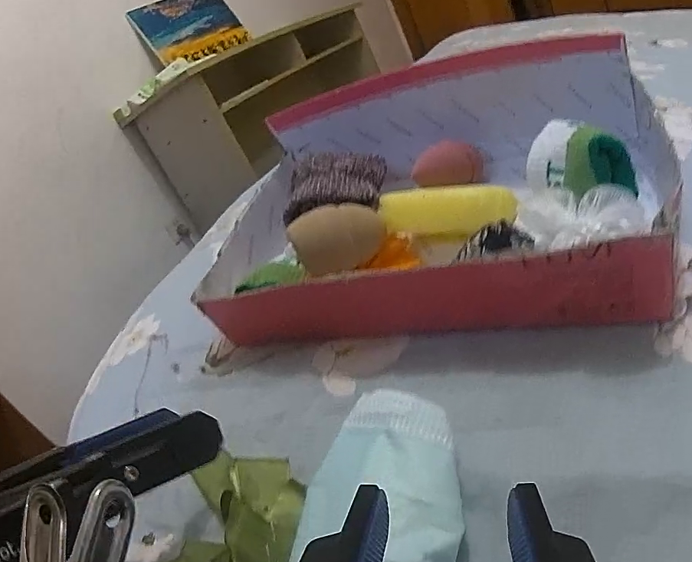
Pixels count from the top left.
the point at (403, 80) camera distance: 12.3 inches
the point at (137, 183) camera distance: 58.9 inches
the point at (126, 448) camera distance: 5.4 inches
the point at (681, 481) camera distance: 4.7 inches
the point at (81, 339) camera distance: 51.4 inches
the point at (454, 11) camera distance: 112.1 inches
